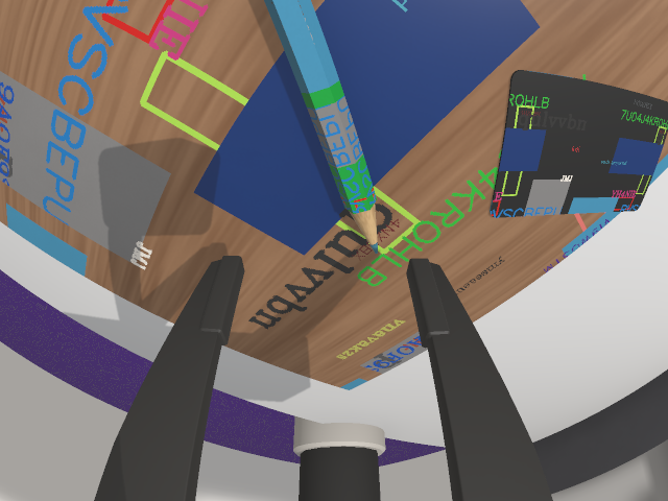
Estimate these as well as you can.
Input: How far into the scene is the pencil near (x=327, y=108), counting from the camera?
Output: ~7.5 centimeters.
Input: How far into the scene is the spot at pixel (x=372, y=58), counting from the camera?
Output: ~7.4 centimeters.
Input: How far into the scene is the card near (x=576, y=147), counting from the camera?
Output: ~8.7 centimeters.
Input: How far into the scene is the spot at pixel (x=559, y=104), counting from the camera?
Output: ~7.7 centimeters.
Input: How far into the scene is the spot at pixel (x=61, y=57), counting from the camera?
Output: ~6.4 centimeters.
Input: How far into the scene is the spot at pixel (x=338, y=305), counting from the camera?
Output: ~14.1 centimeters.
